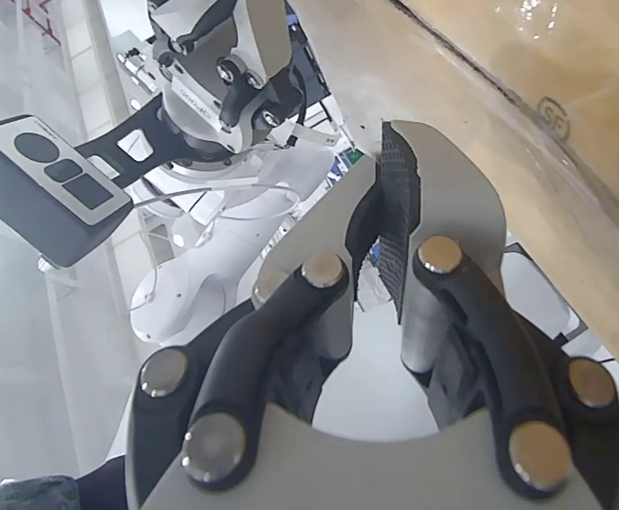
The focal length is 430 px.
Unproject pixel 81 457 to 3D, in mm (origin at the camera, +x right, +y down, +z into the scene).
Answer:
(-1617, 1415, 3642)

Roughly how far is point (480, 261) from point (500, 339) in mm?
23

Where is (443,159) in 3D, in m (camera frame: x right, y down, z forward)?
(0.029, -0.021, 0.095)

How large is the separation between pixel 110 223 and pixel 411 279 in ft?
0.562

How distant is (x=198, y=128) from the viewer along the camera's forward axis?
0.247 meters

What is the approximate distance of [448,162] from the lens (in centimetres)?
9.5

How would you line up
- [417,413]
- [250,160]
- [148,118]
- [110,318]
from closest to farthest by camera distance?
1. [148,118]
2. [250,160]
3. [417,413]
4. [110,318]

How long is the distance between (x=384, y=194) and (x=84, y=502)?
59.1 cm

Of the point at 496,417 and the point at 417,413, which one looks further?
the point at 417,413

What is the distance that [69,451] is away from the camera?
3605mm

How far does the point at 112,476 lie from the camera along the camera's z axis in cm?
57.9

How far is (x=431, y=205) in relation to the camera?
90mm

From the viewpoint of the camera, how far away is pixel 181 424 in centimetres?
7.6

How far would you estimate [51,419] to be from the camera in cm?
363.7

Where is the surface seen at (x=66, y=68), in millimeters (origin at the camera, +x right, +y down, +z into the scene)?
(-3066, -2302, 5457)

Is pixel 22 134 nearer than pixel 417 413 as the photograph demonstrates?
Yes

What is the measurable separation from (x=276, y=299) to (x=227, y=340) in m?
0.011

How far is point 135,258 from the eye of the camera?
464.8cm

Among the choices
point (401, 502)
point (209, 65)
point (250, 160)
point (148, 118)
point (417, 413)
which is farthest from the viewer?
point (417, 413)

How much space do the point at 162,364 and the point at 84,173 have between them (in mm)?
167

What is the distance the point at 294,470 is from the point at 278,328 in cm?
2.2

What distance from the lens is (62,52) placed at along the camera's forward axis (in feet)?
18.078
